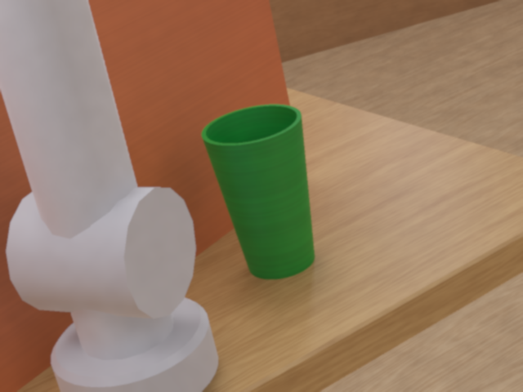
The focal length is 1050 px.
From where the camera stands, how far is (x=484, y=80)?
3027mm

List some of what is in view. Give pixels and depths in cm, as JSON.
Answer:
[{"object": "cup", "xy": [265, 186], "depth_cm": 68.2}]

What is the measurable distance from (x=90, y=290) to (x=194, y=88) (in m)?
0.228

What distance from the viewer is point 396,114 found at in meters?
2.924

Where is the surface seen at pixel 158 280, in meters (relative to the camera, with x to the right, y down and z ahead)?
(-0.057, 0.047, 0.581)

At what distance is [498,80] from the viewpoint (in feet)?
9.858

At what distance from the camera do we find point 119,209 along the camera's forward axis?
0.565 metres

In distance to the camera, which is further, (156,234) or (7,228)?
(7,228)

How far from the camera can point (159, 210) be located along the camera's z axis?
582 millimetres

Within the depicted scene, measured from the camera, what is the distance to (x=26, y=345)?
659mm

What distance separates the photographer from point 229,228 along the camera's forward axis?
0.800 m

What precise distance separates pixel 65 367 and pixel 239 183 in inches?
6.54

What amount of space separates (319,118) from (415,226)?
0.834ft

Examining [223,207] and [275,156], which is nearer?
[275,156]

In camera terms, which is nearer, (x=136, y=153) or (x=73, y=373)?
(x=73, y=373)

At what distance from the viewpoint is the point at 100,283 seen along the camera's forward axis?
563mm

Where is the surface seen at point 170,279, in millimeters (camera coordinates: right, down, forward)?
(-51, 47, 592)

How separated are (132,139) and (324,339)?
191 millimetres
